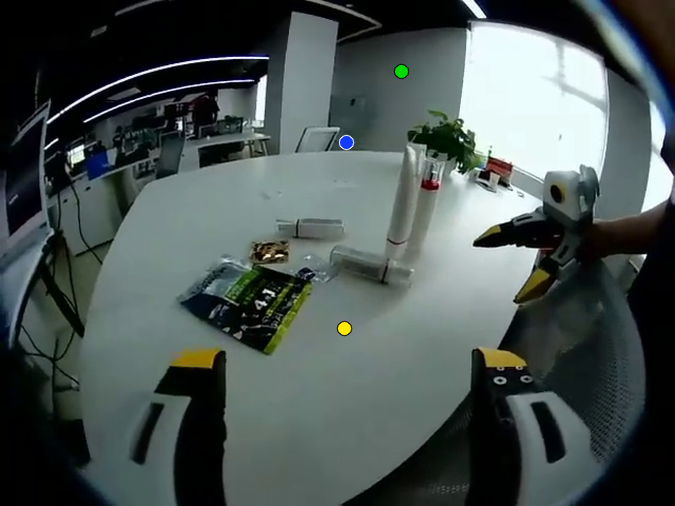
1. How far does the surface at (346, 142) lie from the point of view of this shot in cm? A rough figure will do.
Relative to the camera, the surface at (346, 142) sits at a depth of 340 centimeters.
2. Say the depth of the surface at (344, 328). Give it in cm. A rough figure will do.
The surface at (344, 328) is at a depth of 25 centimeters.
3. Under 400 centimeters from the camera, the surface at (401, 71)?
Yep
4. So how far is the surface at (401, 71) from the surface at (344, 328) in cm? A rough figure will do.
The Euclidean distance from the surface at (401, 71) to the surface at (344, 328) measures 332 centimeters.
